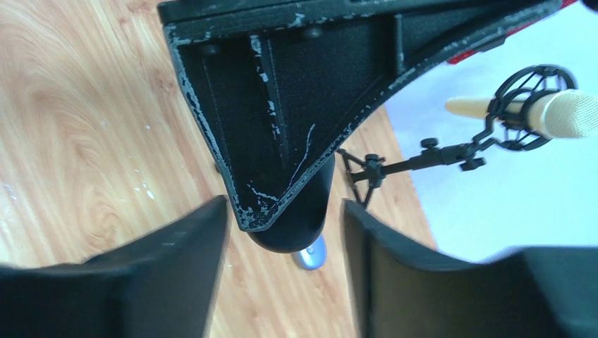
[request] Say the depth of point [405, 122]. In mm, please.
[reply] That's 617 millimeters.
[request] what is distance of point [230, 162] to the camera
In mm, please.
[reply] 108 millimeters from the camera.
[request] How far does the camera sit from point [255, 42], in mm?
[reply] Close to 80 millimeters.
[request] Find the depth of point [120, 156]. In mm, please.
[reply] I'd say 289 millimeters.
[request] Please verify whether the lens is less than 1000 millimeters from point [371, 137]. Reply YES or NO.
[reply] YES.
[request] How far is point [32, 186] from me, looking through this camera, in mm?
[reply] It's roughly 242 millimeters from the lens.
